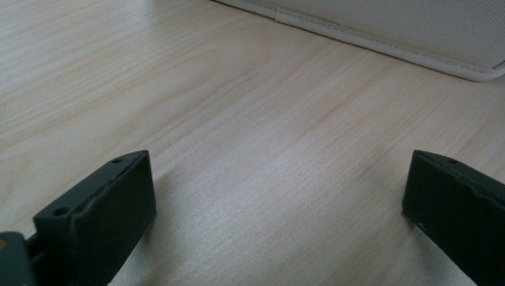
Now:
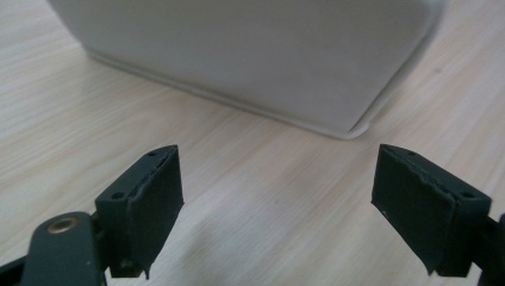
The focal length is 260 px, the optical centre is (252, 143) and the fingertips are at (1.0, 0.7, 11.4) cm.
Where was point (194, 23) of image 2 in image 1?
out of view
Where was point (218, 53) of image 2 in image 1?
out of view
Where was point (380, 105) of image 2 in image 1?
out of view
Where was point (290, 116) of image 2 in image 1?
[407, 46]
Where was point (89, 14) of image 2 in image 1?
out of view
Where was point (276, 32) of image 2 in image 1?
out of view
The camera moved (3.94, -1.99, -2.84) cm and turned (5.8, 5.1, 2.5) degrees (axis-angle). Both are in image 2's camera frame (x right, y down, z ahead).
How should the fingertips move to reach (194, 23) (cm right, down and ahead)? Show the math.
Match in image 1: out of view, so can't triangulate
Estimated depth ≈ 13.4 cm
Right of the camera = (x - centre x) × depth / focal length = (194 - 252) × 13.4 / 260 = -3.0 cm
Down from the camera = (y - centre y) × depth / focal length = (23 - 143) × 13.4 / 260 = -6.2 cm
From the fingertips = (right, down, depth) - fingertips = (-3.0, -6.2, 13.4) - (1.0, 0.7, 11.4) = (-4.0, -6.9, 2.0) cm
Between the fingers? no
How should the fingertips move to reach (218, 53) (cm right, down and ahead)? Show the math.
Match in image 1: out of view, so can't triangulate
Estimated depth ≈ 14.4 cm
Right of the camera = (x - centre x) × depth / focal length = (218 - 252) × 14.4 / 260 = -1.9 cm
Down from the camera = (y - centre y) × depth / focal length = (53 - 143) × 14.4 / 260 = -5.0 cm
From the fingertips = (right, down, depth) - fingertips = (-1.9, -5.0, 14.4) - (1.0, 0.7, 11.4) = (-2.9, -5.7, 3.0) cm
Between the fingers? no
